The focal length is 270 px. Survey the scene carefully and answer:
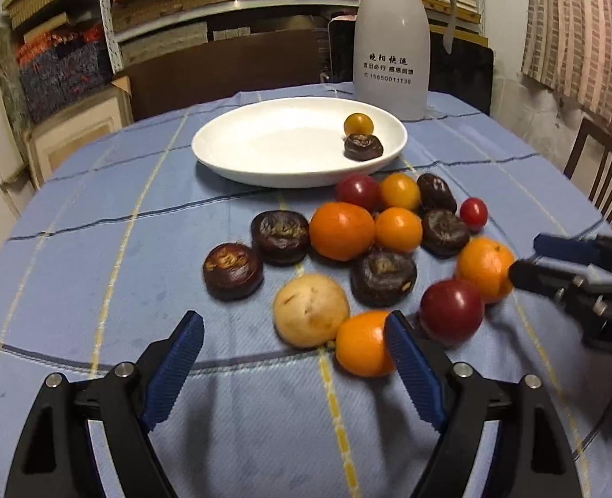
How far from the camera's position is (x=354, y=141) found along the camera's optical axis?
27.7 cm

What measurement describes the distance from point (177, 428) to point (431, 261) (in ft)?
0.679

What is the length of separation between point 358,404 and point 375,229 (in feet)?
0.374

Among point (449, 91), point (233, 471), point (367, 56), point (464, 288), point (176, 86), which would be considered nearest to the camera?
point (233, 471)

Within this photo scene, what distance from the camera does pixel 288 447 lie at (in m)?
0.111

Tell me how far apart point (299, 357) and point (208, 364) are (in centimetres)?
5.5

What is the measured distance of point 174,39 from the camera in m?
0.791

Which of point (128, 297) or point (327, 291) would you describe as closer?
point (327, 291)

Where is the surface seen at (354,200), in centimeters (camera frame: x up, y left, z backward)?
(3.7, -3.7, -20.4)

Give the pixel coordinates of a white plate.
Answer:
(218, 161)

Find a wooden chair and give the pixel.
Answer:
[606, 175]

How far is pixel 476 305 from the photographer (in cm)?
12.9

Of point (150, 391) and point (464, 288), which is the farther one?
point (464, 288)

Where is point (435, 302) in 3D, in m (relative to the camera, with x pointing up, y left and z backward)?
(-0.030, -0.072, -0.136)

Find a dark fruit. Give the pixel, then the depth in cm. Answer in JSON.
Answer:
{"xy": [363, 147], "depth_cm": 27.4}

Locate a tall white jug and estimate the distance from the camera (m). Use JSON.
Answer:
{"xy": [390, 42], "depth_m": 0.317}

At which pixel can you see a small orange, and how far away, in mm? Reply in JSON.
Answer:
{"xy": [363, 342], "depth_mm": 123}

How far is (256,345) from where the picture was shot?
6.04 inches

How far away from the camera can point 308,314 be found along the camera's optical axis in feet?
0.443

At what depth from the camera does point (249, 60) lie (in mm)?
913

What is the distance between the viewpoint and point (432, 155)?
316mm

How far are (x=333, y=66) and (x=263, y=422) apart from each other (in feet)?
4.036

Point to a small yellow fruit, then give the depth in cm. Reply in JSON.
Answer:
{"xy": [359, 124], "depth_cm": 30.3}
